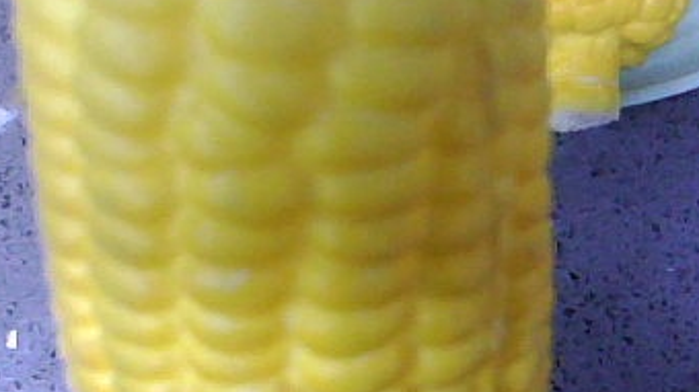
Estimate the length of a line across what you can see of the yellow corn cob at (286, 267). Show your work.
Actual span ≈ 4.2 cm
Opposite edges: (51, 276), (550, 258)
Span in the image = √((550 − 51)² + (276 − 258)²) = 499 px
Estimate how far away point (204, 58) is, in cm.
6.8
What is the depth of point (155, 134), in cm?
7.1
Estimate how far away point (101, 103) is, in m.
0.071
